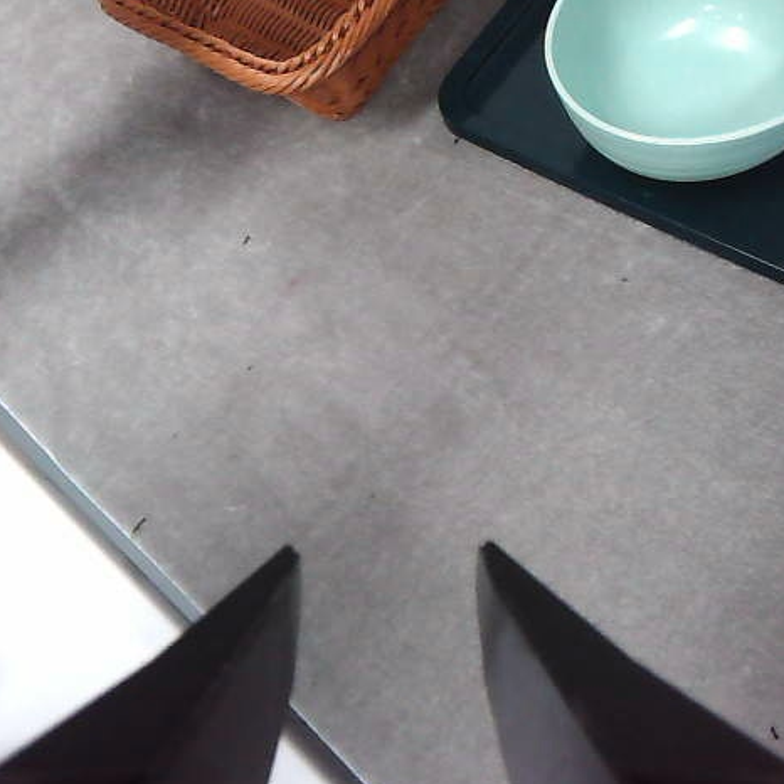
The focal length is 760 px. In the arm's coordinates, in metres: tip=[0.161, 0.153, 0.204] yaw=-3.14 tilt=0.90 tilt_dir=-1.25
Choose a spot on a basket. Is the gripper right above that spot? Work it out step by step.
Basket: at (288, 29)
Where the gripper would land: (566, 684)
Offset right in the image ~ -0.123 m
Offset up in the image ~ 0.360 m
Image right, in the arm's axes = (cos(yaw), sin(yaw)) = (cos(-3.14), sin(-3.14)) = (-1.000, -0.002)
Image up, in the arm's axes = (-sin(yaw), cos(yaw)) = (0.002, -1.000)
Move = offset right * image right + offset up * image up = -0.123 * (-1.000, -0.002) + 0.360 * (0.002, -1.000) = (0.124, -0.360) m
Target = tip + move = (0.161, 0.153) + (0.124, -0.360) = (0.285, -0.207) m
Distance to move = sqrt(0.124**2 + (-0.360)**2) = 0.381 m
Lined up (within 0.02 m)? 0.381 >= 0.02, so no
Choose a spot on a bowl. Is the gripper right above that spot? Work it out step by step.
Bowl: at (709, 73)
Where the gripper would land: (566, 684)
Offset right in the image ~ 0.090 m
Offset up in the image ~ 0.256 m
Image right, in the arm's axes = (cos(yaw), sin(yaw)) = (cos(-3.14), sin(-3.14)) = (-1.000, -0.002)
Image up, in the arm's axes = (-sin(yaw), cos(yaw)) = (0.002, -1.000)
Move = offset right * image right + offset up * image up = 0.090 * (-1.000, -0.002) + 0.256 * (0.002, -1.000) = (-0.089, -0.256) m
Target = tip + move = (0.161, 0.153) + (-0.089, -0.256) = (0.072, -0.103) m
Distance to move = sqrt((-0.089)**2 + (-0.256)**2) = 0.271 m
Lined up (within 0.02 m)? 0.271 >= 0.02, so no
